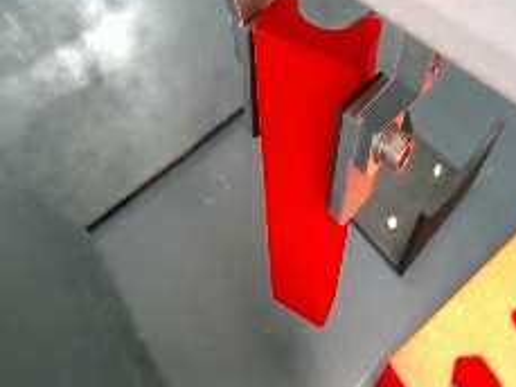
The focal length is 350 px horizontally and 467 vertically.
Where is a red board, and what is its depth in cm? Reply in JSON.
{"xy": [305, 73], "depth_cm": 12.8}
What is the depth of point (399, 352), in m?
0.249
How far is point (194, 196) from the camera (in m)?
0.368
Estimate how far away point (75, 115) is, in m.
0.331
